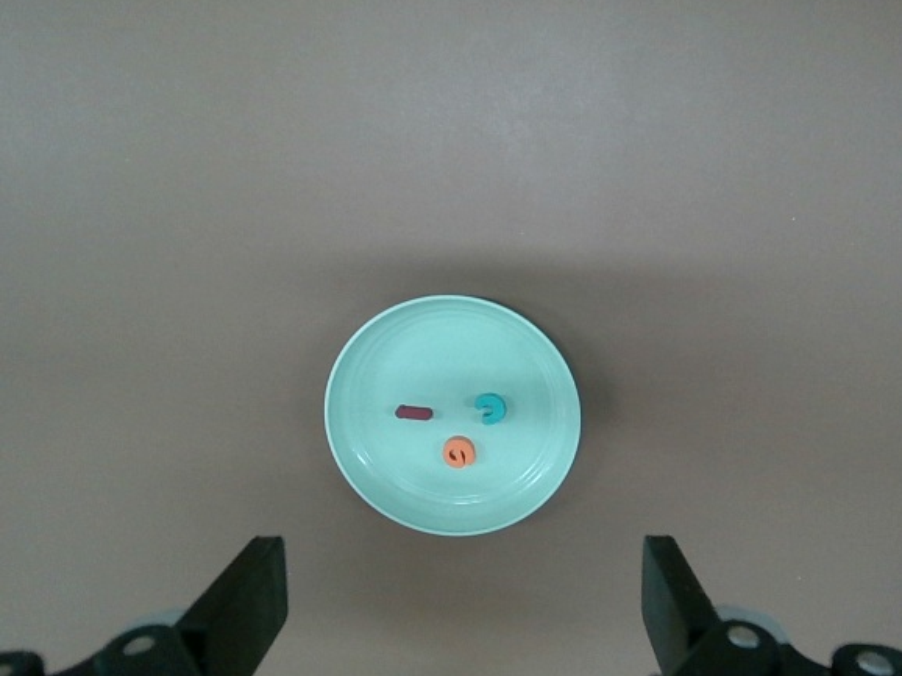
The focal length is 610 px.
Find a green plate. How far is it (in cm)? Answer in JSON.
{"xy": [434, 352], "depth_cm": 47.5}
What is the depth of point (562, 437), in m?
0.473
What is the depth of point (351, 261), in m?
0.466
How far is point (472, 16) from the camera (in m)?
0.423
